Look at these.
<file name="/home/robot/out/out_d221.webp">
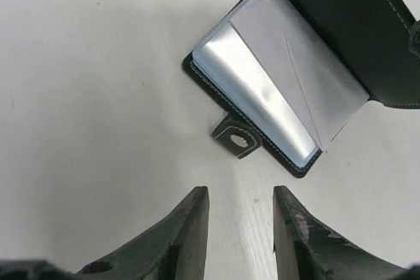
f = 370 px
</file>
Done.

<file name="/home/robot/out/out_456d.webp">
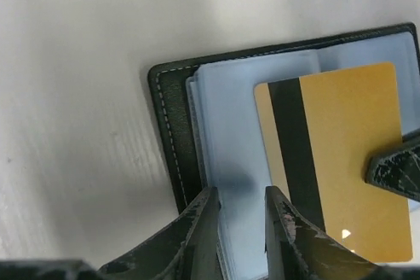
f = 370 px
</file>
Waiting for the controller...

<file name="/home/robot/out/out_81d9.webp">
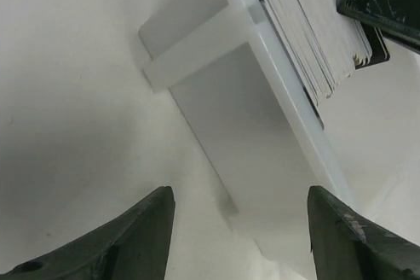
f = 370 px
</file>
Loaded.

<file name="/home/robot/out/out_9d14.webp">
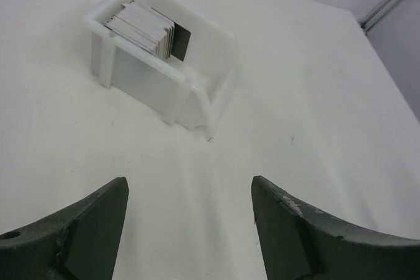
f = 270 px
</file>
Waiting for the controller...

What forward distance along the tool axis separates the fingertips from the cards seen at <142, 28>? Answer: About 19.6 cm, forward only.
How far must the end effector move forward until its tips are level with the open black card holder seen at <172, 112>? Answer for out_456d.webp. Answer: It's 2.2 cm.
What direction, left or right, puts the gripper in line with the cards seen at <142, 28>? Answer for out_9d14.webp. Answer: left
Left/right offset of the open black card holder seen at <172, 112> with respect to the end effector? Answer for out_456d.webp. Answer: For the open black card holder seen at <172, 112>: 2.7 cm left.
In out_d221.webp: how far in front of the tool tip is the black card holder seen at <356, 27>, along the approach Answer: About 8.3 cm along the axis.
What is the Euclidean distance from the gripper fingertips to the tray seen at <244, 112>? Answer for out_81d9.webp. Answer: 3.5 cm.
